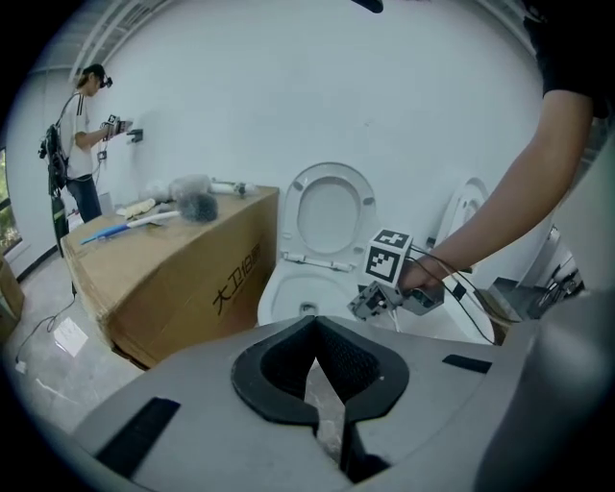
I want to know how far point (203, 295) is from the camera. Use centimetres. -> Its depth is about 31.1 cm.
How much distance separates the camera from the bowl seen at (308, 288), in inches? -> Depth: 26.8 in.
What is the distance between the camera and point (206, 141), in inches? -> 26.4 in.
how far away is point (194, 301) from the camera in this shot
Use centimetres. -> Depth: 27.9 cm.
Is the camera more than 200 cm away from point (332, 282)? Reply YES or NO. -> NO.
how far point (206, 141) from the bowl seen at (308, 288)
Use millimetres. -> 1066 mm or so.
